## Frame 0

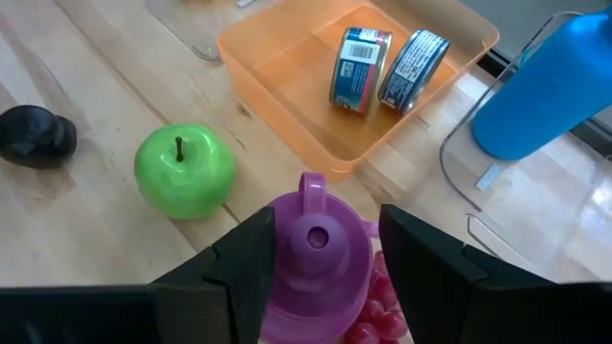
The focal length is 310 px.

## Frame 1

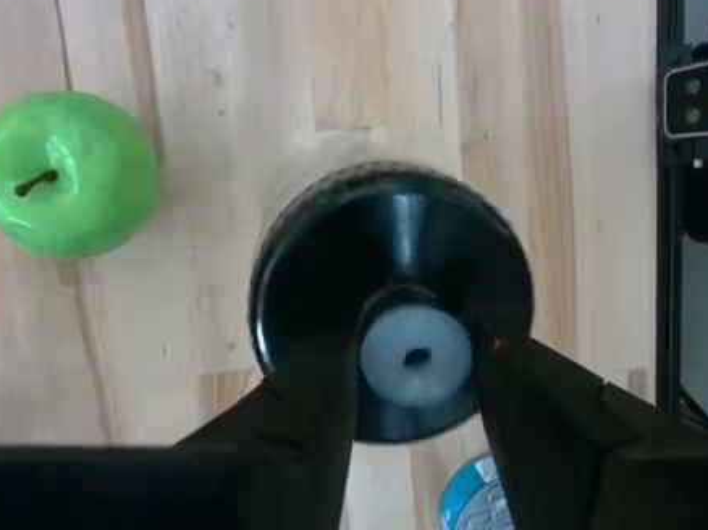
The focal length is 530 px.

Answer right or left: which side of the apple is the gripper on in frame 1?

Right

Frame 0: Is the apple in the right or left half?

Left

